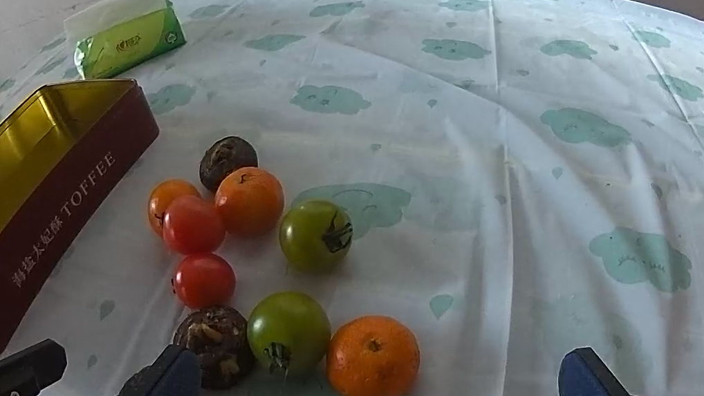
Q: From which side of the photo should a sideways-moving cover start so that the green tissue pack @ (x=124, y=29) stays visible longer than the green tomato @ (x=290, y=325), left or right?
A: right
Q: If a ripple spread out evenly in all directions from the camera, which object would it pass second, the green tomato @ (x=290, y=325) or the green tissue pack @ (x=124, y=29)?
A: the green tissue pack
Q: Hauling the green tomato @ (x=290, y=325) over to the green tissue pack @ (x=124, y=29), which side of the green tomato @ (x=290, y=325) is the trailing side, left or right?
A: right
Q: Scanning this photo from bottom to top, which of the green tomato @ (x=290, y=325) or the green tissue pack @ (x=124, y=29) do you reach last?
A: the green tissue pack
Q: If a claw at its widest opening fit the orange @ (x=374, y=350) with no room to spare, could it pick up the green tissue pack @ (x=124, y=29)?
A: no
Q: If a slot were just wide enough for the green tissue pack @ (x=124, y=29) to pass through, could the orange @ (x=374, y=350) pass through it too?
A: yes
